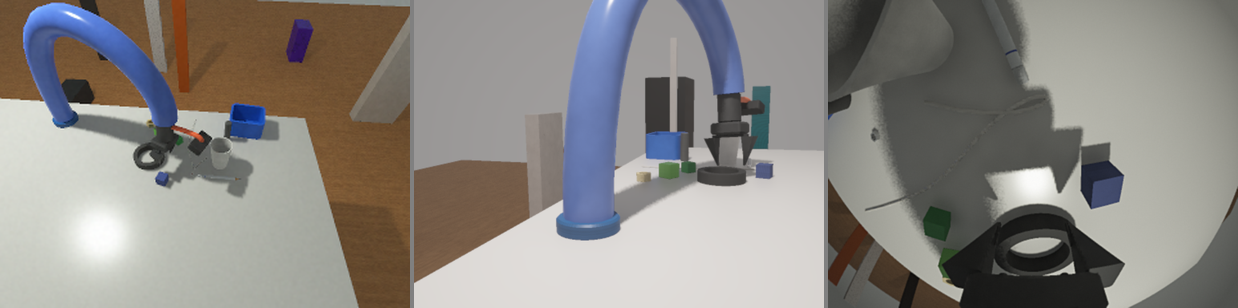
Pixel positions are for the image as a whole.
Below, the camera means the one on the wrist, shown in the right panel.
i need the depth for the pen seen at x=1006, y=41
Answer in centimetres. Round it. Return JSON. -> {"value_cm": 11}
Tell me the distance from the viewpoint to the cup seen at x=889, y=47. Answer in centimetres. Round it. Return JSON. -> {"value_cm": 4}
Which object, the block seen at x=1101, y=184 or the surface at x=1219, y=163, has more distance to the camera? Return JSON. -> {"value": "surface at x=1219, y=163"}
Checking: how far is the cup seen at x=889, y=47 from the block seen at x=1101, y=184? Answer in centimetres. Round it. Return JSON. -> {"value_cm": 16}
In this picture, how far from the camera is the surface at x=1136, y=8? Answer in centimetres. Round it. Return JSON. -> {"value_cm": 10}
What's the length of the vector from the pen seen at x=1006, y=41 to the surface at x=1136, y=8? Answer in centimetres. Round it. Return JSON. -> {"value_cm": 13}
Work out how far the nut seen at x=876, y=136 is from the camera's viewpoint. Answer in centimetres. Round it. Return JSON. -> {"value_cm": 12}
